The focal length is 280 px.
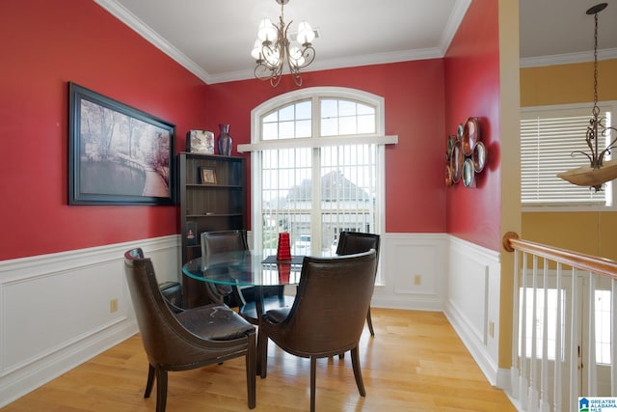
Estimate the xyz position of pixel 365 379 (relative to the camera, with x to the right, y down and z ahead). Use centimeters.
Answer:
(40, 121, 197)

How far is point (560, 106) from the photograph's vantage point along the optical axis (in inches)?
130

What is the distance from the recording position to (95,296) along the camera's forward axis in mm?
2350

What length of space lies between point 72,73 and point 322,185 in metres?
2.54

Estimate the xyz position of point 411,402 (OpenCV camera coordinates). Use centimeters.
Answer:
(63, 121, 174)

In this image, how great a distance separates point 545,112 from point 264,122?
3404mm

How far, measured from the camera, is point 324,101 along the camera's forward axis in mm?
3621

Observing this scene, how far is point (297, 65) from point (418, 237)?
7.49 ft

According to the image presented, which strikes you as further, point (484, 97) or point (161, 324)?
point (484, 97)

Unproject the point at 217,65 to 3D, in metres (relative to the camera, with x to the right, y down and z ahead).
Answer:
(-1.15, -1.77, 3.58)

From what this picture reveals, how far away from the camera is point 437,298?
324 centimetres

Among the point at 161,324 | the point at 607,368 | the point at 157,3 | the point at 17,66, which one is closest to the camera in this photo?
the point at 161,324

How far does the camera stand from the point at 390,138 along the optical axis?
10.8 ft

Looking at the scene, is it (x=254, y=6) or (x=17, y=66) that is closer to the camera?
(x=17, y=66)

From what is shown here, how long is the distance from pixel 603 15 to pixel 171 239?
4794mm

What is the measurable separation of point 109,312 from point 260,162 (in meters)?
2.26

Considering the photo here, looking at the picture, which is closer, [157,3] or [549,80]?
[157,3]

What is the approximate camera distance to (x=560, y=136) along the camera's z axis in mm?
3330

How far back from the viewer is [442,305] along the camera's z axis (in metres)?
3.21

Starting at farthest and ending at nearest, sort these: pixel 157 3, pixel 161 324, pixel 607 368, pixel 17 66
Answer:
pixel 607 368 > pixel 157 3 > pixel 17 66 > pixel 161 324

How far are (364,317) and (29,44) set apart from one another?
2.83 m

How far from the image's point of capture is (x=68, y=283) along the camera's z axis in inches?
84.1

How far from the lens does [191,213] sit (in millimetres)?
3334
